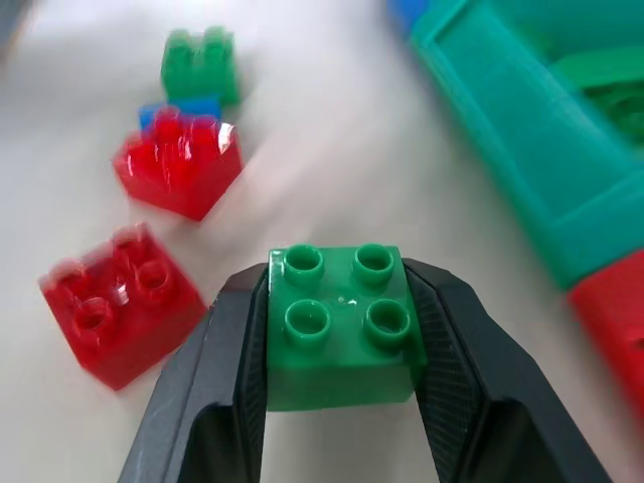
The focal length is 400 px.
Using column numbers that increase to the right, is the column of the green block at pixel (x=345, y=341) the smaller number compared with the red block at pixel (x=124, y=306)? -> no
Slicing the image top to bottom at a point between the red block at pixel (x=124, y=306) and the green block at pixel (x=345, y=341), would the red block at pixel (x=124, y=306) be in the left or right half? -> left
